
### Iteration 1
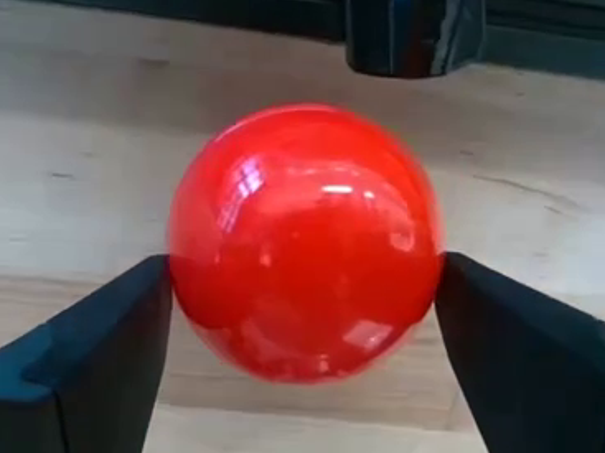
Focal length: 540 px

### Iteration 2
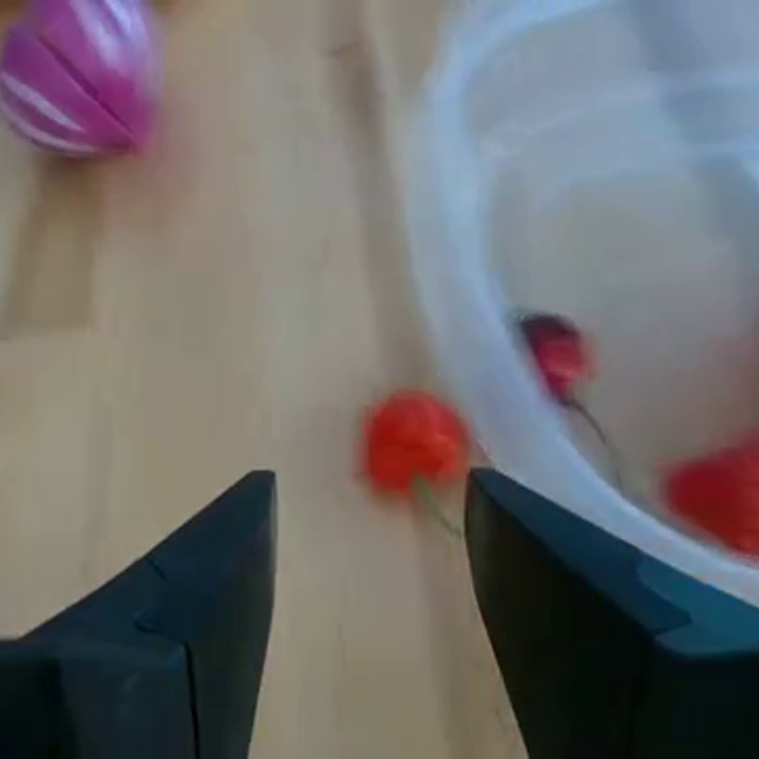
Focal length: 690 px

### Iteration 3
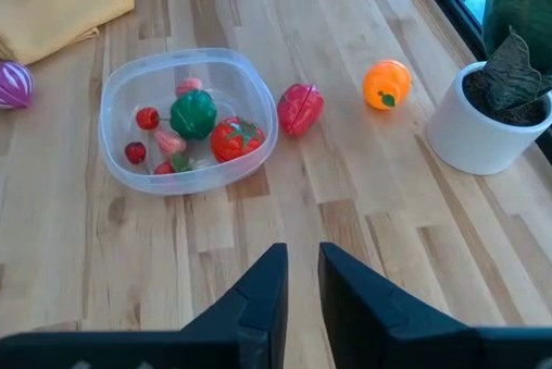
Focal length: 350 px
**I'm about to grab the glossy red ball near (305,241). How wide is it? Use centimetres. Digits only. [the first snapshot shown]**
5.0

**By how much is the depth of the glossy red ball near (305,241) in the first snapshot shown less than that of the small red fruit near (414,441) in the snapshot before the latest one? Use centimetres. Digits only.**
6.9

